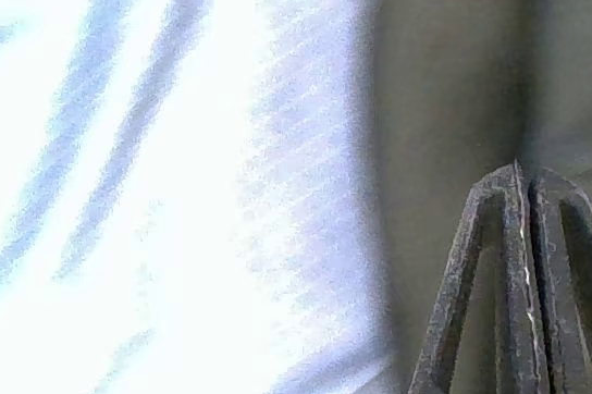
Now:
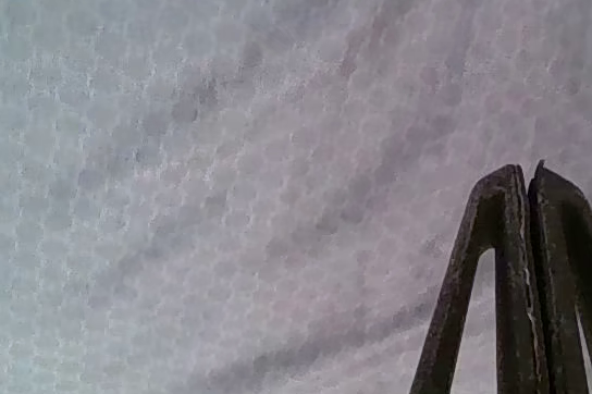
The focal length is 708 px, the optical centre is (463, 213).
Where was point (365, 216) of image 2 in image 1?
out of view
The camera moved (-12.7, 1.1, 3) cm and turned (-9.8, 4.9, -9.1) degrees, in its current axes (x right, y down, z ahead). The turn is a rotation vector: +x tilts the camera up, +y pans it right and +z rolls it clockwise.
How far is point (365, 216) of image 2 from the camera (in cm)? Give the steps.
In image 1: out of view, so can't triangulate
Depth by eye ≈ 20.9 cm
